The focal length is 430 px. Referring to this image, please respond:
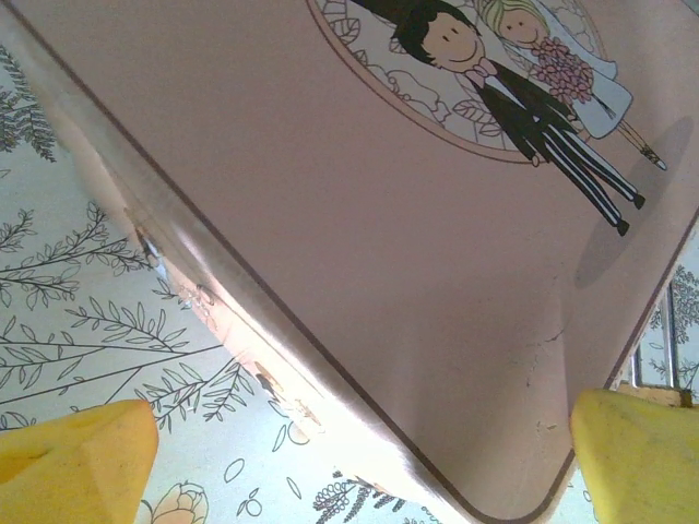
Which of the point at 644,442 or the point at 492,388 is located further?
the point at 492,388

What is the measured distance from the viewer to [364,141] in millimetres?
104

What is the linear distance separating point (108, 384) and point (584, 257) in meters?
0.153

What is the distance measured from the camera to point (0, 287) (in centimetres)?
14.3

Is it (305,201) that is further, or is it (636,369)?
(636,369)

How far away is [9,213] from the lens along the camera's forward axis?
0.500ft

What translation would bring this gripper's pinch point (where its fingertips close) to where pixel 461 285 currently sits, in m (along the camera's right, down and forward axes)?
(0.023, -0.029, 0.004)

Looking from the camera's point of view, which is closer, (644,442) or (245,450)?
(644,442)

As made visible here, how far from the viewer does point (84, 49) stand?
0.288ft

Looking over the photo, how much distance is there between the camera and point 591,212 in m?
0.117

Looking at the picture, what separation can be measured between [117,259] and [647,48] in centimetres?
20.8

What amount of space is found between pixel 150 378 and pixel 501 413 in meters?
0.118

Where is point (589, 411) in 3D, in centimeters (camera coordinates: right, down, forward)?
(4.8, 3.0, 8.6)

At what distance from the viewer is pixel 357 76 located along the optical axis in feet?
0.363

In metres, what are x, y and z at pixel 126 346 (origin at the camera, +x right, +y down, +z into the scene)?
(-0.080, 0.030, 0.149)

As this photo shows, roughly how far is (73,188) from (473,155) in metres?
0.149

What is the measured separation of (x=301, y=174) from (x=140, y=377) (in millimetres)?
100

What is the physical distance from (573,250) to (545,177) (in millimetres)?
22

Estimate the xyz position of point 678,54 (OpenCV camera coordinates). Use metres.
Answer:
(0.121, -0.078, 0.157)

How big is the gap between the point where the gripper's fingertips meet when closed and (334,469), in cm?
7.5

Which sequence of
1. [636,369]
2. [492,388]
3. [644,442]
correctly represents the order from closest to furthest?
[644,442], [492,388], [636,369]

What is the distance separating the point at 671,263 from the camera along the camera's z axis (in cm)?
12.1

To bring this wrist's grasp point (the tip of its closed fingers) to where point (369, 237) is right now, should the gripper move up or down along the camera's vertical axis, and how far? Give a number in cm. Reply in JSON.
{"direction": "up", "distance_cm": 4.0}

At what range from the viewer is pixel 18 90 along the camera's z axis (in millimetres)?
170

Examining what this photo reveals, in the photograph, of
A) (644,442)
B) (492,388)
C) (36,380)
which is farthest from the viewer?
(36,380)

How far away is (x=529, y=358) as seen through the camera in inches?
3.79

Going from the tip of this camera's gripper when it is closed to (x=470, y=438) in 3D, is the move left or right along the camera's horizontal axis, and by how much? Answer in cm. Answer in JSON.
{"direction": "right", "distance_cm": 2.2}
